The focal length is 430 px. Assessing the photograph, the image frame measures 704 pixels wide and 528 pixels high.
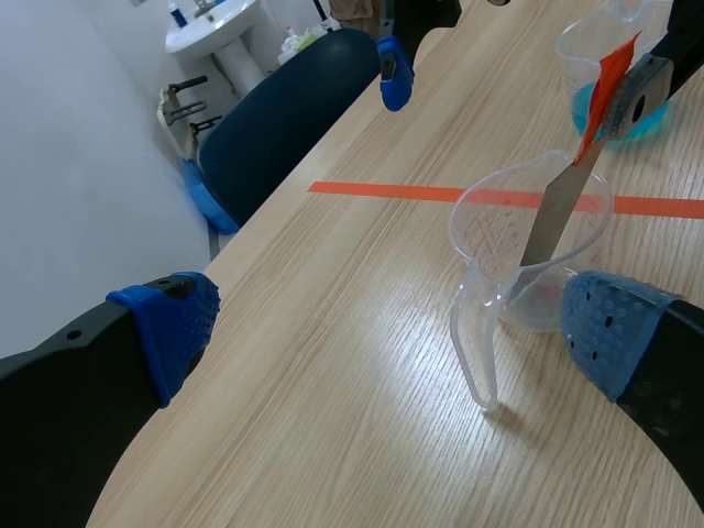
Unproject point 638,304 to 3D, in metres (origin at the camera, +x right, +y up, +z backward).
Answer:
(0.054, -0.006, -0.082)

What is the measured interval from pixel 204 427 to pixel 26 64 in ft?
4.672

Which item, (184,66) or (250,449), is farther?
(184,66)

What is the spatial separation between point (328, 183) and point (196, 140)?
215.2 cm

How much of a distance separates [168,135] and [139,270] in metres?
1.070

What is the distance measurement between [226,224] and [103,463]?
2083 millimetres

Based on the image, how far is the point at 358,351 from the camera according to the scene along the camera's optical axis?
35.2 cm

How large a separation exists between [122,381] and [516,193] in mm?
275

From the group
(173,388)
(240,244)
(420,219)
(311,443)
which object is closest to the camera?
(173,388)

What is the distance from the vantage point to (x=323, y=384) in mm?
344

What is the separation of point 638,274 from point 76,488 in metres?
0.329

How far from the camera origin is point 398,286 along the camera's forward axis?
1.252 ft

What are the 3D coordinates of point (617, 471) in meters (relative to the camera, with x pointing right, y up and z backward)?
(0.138, -0.105, -0.226)

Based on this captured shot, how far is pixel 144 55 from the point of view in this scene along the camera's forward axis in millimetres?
2264

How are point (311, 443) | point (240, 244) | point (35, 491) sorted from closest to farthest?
point (35, 491)
point (311, 443)
point (240, 244)

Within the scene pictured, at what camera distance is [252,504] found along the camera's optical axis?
300 millimetres

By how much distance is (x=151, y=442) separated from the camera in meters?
0.381

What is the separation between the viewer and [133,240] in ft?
4.227

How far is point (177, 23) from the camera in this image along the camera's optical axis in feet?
7.534

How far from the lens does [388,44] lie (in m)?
0.208

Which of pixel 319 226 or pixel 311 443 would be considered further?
pixel 319 226

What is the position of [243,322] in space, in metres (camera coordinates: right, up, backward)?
(-0.113, -0.051, -0.437)

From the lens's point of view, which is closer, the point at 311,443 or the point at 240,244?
the point at 311,443
